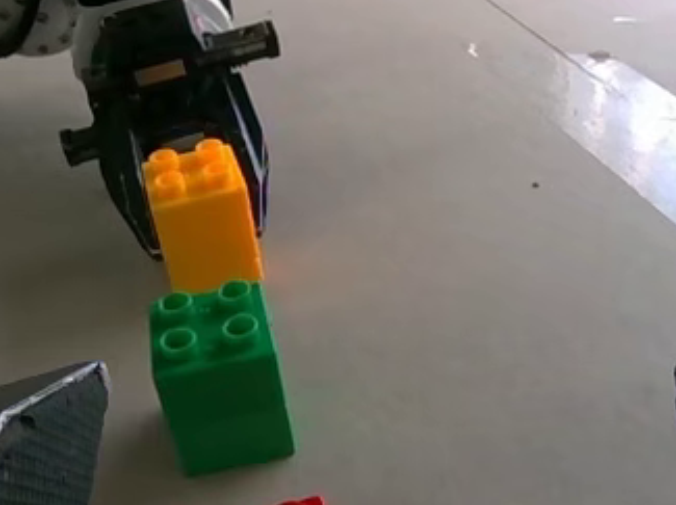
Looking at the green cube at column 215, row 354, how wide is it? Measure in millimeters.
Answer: 31 mm
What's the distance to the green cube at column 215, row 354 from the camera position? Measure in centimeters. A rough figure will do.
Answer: 20 cm
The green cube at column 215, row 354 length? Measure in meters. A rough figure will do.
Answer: 0.05 m
